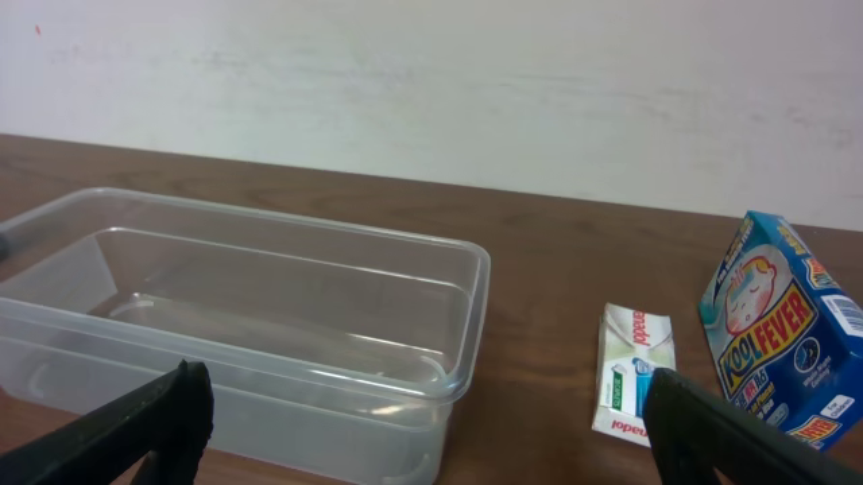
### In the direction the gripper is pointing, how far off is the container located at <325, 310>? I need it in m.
0.221

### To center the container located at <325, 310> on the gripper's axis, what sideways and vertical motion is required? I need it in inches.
left 3.2 and down 4.9

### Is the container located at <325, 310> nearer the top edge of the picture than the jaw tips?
yes

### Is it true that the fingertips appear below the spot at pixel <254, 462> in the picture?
no

